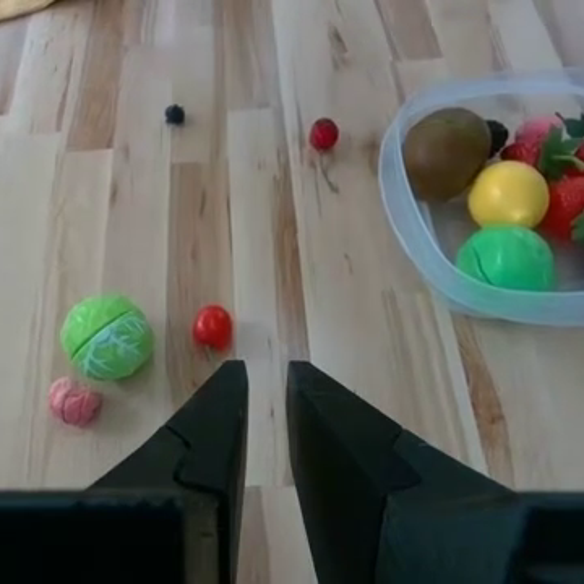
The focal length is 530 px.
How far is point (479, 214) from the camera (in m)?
0.321
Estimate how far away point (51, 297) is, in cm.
33.4
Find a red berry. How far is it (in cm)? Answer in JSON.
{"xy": [323, 130], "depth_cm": 36.6}
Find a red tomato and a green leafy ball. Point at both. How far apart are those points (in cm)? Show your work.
Red tomato: pixel (211, 331), depth ≈ 30.0 cm
Green leafy ball: pixel (106, 331), depth ≈ 27.9 cm
Difference across the image ≈ 5.5 cm
Depth difference = 30.0 - 27.9 = 2.1 cm
Straight-line distance = √(difference across the image² + depth difference²) = √(5.5² + 2.1²) = 5.9 cm
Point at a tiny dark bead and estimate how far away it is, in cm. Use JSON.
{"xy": [176, 112], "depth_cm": 39.3}
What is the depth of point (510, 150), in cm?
33.0
